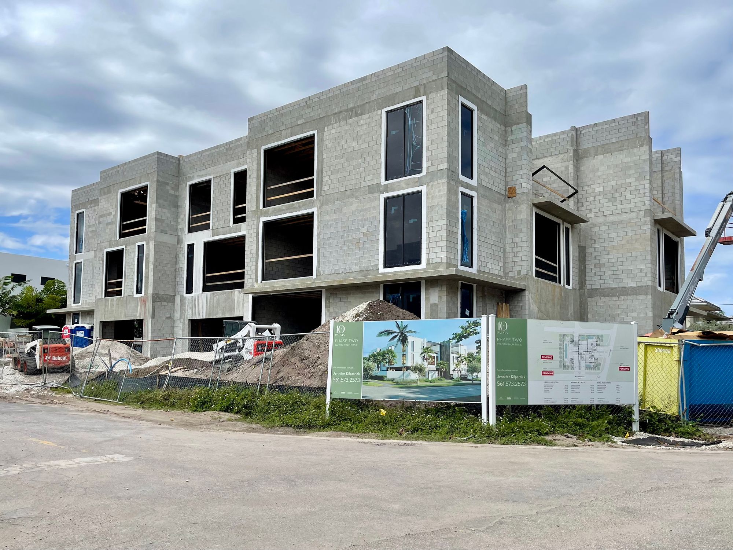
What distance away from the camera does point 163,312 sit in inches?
1308

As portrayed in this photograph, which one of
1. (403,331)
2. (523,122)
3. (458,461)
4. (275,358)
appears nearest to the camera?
(458,461)

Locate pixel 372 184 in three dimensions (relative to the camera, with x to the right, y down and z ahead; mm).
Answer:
(226, -3377, 22750)

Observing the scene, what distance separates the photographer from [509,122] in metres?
24.2

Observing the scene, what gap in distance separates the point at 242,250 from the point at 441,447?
2667 centimetres

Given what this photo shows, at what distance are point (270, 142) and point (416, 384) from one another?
17.3 meters

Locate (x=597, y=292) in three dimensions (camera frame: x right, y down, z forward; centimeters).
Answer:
(1003, 77, 2647)

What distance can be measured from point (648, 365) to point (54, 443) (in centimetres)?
1231

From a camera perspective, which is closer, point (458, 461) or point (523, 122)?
point (458, 461)

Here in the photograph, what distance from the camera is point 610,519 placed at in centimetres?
609

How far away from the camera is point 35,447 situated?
397 inches

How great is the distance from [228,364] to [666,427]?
14.1m

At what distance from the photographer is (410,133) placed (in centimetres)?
2206

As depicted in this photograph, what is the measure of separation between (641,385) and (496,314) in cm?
904

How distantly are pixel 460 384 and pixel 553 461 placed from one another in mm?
2872

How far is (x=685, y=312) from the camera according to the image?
22078 millimetres

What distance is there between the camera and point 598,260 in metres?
26.6

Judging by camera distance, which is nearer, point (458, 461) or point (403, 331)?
point (458, 461)

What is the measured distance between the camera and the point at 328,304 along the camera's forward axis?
2389 cm

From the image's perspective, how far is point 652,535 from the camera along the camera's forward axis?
5555 mm

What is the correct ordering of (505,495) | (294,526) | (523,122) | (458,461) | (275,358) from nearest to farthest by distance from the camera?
(294,526) < (505,495) < (458,461) < (275,358) < (523,122)

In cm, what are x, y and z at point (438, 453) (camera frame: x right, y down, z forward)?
(119, 296, 1012)

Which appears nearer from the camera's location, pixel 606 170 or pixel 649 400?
pixel 649 400
